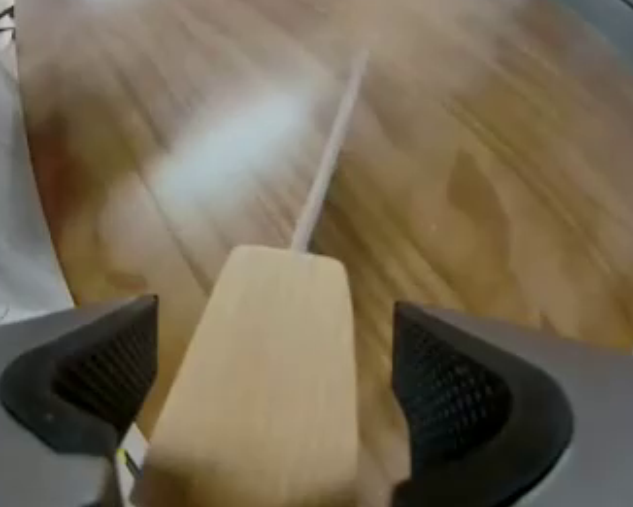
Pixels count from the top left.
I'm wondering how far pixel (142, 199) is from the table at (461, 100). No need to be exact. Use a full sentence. The estimated distance from pixel (142, 199) to the table at (461, 100) is 25 centimetres.
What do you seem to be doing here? Picking up or handling a wooden object
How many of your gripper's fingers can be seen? Two fingers
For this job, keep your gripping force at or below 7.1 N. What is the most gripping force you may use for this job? The most gripping force you may use is 7.1 N.
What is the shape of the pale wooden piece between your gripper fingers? It is a flat, tapered block with rounded corners at its narrower far end.
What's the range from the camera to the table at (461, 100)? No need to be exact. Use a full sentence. The z-distance from the camera to the table at (461, 100) is 20 centimetres.
